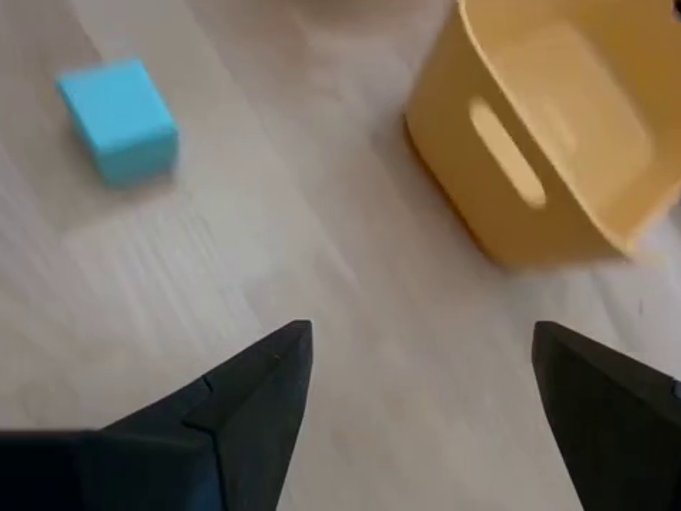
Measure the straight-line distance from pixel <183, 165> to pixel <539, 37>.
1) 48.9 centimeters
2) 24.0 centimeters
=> 2) 24.0 centimeters
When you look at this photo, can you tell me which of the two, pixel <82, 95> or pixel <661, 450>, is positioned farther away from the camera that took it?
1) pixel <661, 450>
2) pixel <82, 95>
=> 2) pixel <82, 95>
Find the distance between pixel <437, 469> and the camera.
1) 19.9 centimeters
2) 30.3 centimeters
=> 1) 19.9 centimeters
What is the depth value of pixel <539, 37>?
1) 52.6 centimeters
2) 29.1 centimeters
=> 2) 29.1 centimeters
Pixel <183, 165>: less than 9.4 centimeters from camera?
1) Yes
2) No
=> 2) No
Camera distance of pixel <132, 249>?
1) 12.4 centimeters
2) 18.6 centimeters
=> 2) 18.6 centimeters
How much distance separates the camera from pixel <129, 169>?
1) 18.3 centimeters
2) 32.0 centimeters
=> 1) 18.3 centimeters
